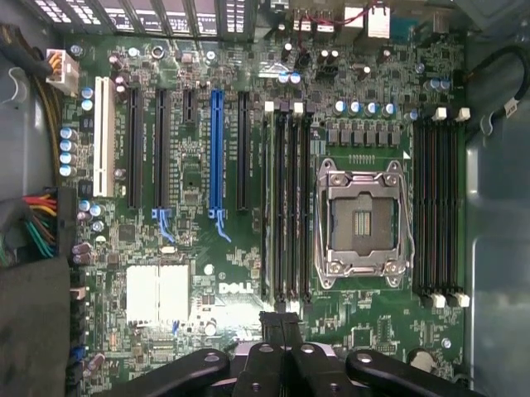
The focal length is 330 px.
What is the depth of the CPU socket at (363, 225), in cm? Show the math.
Actual size ≈ 8.2 cm
Opposite edges: (363, 172), (364, 276)
Size in pixels = sqrt((364 - 363)^2 + (276 - 172)^2) = 104 px
Distance = focal length * actual size / size in pixels = 330 * 8.2 / 104 = 26.0 cm
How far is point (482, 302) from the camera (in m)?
0.26
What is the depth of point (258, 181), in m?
0.26
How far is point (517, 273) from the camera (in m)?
0.23
